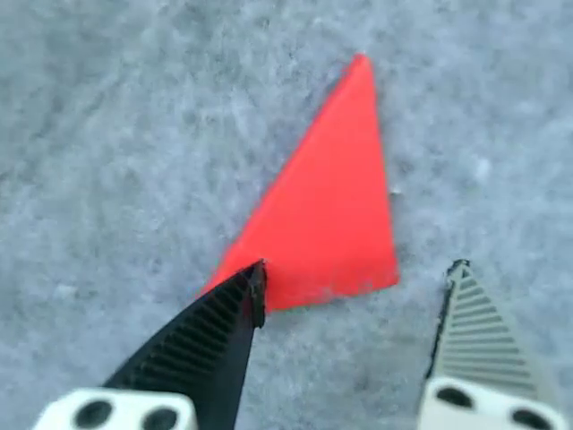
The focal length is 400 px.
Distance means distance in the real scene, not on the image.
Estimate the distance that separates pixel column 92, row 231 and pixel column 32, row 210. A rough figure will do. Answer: 2 centimeters
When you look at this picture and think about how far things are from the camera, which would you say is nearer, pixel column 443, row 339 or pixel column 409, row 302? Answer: Pixel column 443, row 339
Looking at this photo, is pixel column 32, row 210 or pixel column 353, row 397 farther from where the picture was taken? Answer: Pixel column 353, row 397
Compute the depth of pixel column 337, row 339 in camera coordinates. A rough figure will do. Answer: 14 centimeters
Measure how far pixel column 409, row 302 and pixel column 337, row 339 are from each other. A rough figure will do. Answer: 3 centimeters
